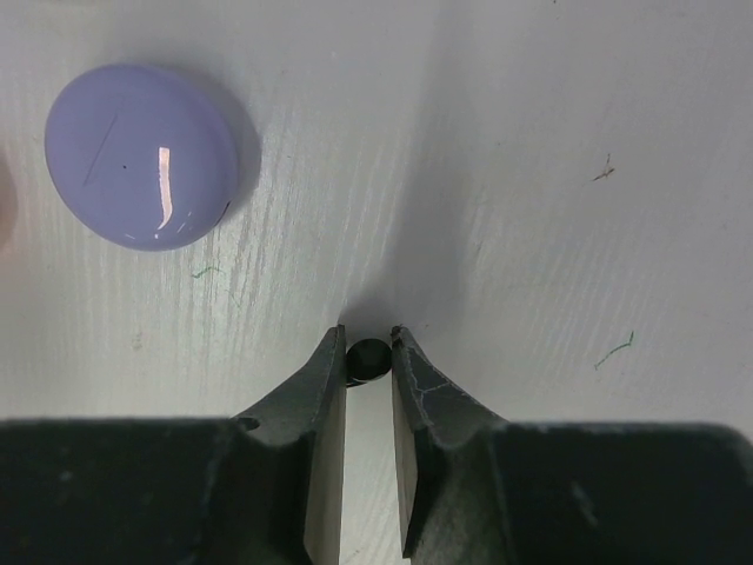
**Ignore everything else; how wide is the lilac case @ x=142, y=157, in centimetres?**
About 4.9 cm across.

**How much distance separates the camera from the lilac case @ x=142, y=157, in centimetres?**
About 11.7 cm.

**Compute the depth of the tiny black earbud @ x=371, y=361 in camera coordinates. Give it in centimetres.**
Depth: 14.9 cm.

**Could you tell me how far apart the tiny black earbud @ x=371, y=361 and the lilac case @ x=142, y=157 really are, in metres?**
Roughly 0.088 m in a straight line.

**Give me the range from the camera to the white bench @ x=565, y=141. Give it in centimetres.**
About 13.0 cm.

